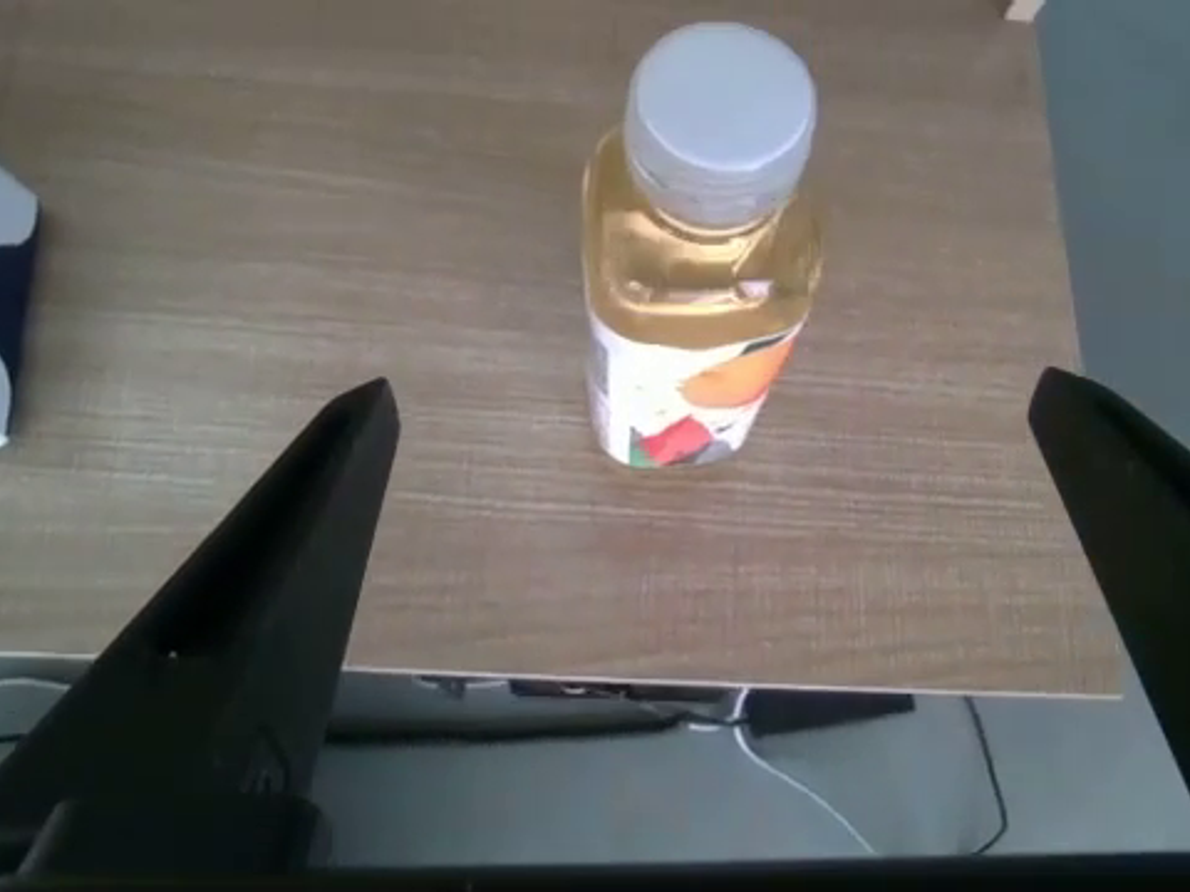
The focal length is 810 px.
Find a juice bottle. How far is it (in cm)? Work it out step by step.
Pixel: (700, 296)
Edge pixels: (583, 245), (819, 245)
Span in the image = 819 - 583 = 236 px
Real span: about 5.9 cm
Depth = focal length * real span / span in the image = 810 * 5.9 / 236 = 20.2 cm
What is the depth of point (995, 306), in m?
0.363
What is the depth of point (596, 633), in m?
0.304
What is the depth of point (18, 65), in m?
0.350
